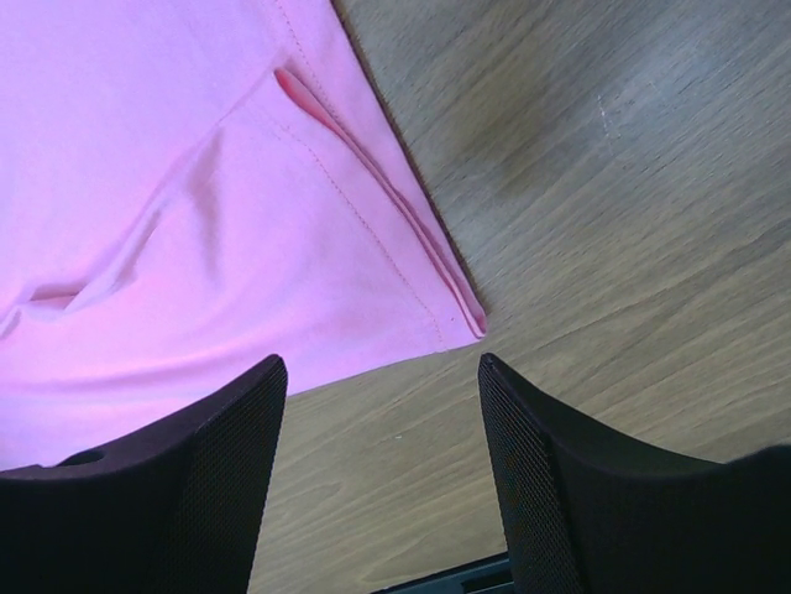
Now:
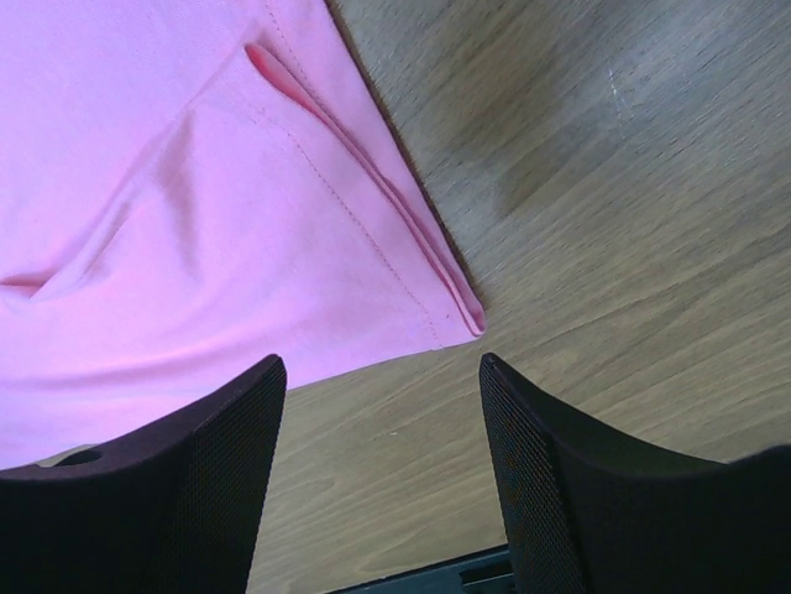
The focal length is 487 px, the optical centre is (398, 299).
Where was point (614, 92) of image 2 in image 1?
[603, 114]
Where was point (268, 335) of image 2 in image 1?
[283, 339]
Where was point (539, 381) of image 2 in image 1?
[538, 383]
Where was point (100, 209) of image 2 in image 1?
[131, 218]
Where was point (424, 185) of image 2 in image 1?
[431, 196]
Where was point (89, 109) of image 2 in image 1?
[129, 126]
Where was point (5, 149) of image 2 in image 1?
[49, 162]
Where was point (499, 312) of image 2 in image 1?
[500, 317]
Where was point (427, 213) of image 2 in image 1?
[433, 222]
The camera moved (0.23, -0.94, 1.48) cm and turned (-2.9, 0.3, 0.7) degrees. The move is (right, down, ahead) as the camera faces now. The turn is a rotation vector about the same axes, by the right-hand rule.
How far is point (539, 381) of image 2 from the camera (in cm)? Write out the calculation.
Match in image 1: (538, 383)
Lens distortion: small
With the camera's turn undone = (538, 383) rotated by (2.9, -0.3, -0.7) degrees = (535, 356)
Disparity in y = 356 - 381 = -25 px
Pixels from centre = 356 - 299 = 57 px
Depth = (focal length × move down - pixels from centre × move ahead) / disparity = (487 × (-0.94) - 57 × 1.48) / (-25) = (-457.78 - 84.36) / (-25) = -542.14 / (-25) = 21.7 cm
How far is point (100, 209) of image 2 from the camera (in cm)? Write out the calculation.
Match in image 1: (131, 218)
Lens distortion: small
With the camera's turn undone = (131, 218) rotated by (2.9, -0.3, -0.7) degrees = (124, 195)
Disparity in x = 124 - 100 = 24 px
Pixels from centre = 124 - 398 = -274 px
Depth = (focal length × move right - pixels from centre × move ahead) / disparity = (487 × 0.23 - (-274) × 1.48) / 24 = (112.01 - (-405.52)) / 24 = 517.53 / 24 = 21.6 cm
